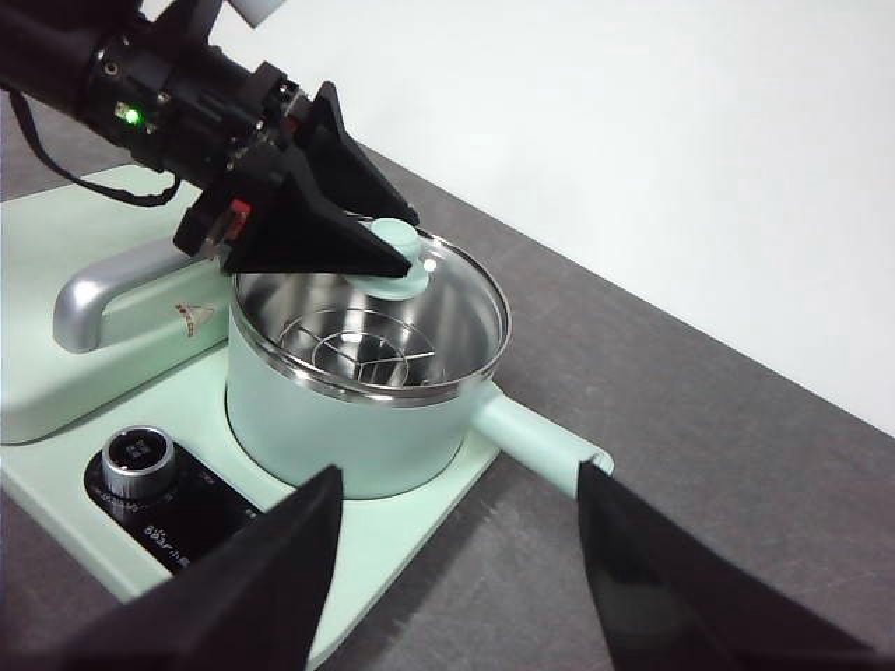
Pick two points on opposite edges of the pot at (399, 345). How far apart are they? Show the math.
Real span ≈ 14.8 cm
Edge pixels: (415, 230), (420, 484)
Span in pixels = √((420 - 415)² + (484 - 230)²) = 254 px
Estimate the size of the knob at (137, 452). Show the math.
Real span ≈ 3.7 cm
Edge pixels: (135, 426), (141, 499)
Span in pixels = √((141 - 135)² + (499 - 426)²) = 73 px
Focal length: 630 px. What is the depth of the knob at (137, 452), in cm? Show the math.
Depth = focal length × real span / span in pixels = 630 × 3.7 / 73 = 31.9 cm
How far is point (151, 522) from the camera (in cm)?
31.6
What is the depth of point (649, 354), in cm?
64.9
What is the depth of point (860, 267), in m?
0.608
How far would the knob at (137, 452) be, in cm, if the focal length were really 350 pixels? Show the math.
Depth = focal length × real span / span in pixels = 350 × 3.7 / 73 = 17.7 cm
